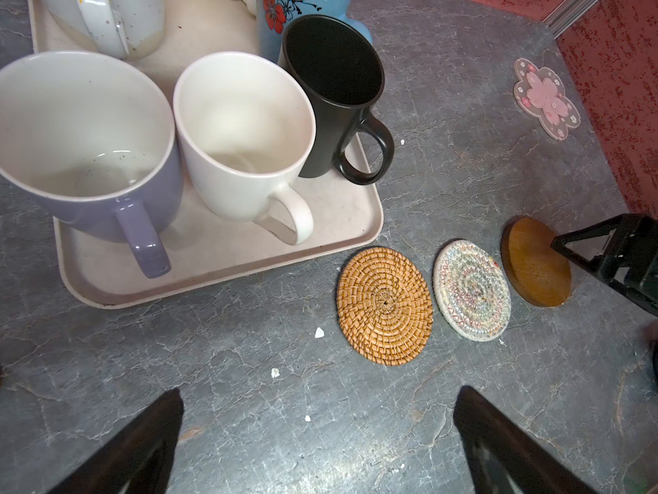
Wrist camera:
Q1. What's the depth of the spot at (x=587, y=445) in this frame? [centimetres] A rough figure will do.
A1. around 33 centimetres

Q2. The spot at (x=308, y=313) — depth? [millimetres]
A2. around 251 millimetres

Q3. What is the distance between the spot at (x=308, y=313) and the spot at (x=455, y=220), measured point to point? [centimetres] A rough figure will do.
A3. around 22 centimetres

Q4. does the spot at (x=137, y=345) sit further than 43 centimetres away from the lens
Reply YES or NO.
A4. NO

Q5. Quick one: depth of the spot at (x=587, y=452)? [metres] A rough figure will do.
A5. around 0.33 metres

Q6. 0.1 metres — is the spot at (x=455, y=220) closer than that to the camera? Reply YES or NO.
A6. NO

